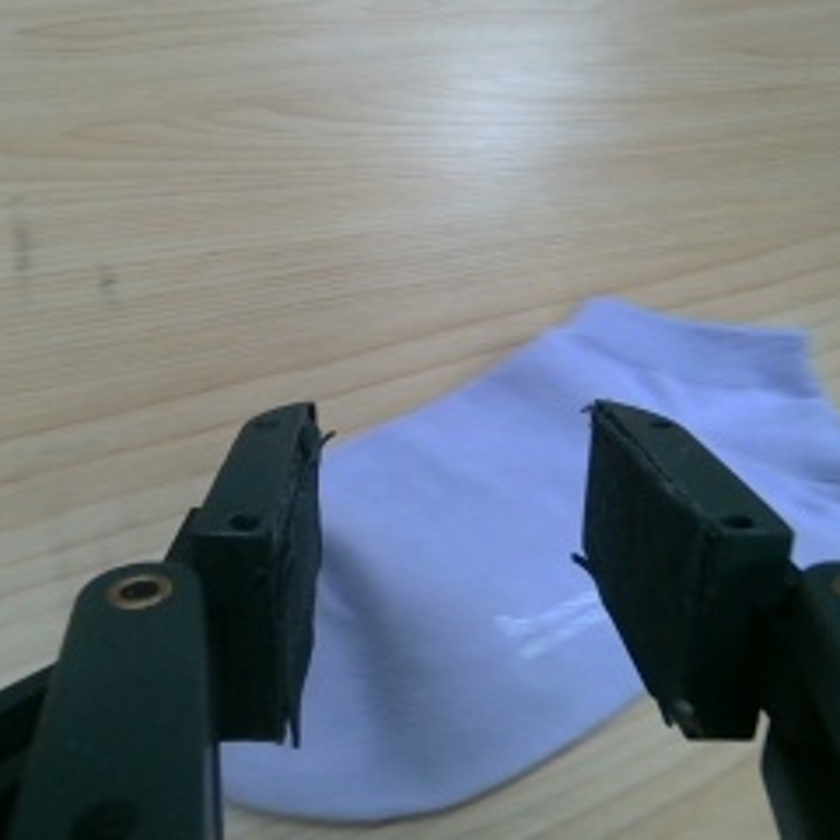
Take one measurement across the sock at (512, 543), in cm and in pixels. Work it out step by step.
Physical size ≈ 8.1 cm
Edges: (431, 404), (612, 712)
Size in the image = √((612 - 431)² + (712 - 404)²) = 357 px
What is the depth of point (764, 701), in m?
0.075
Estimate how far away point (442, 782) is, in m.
0.145
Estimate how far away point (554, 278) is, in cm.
22.5
